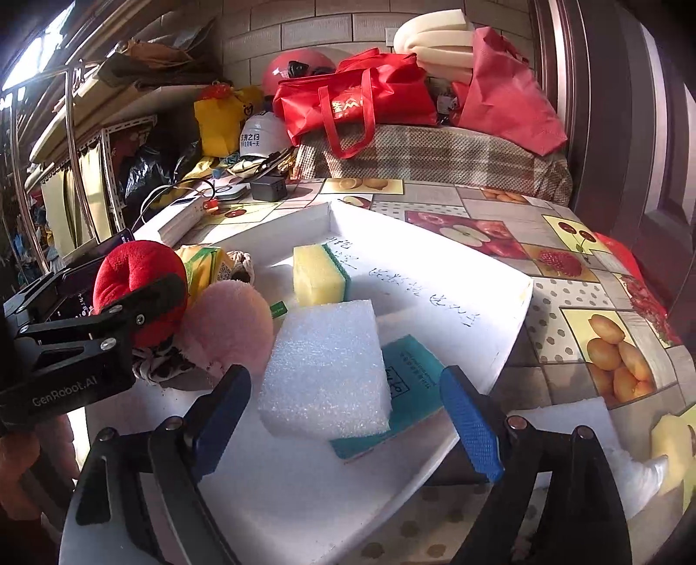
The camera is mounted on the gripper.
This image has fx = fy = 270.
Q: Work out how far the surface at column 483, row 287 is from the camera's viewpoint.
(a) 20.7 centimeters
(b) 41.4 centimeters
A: a
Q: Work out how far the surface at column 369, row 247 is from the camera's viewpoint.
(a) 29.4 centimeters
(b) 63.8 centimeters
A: a
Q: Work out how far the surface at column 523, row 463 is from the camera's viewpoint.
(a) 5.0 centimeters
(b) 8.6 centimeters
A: a
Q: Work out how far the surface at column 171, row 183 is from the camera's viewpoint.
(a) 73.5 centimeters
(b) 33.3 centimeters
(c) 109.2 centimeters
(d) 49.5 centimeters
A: a
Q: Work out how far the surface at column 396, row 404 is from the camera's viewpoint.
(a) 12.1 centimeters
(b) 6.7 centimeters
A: a
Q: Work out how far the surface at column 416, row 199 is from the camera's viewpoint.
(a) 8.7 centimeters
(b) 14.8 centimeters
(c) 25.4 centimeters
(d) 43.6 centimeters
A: d
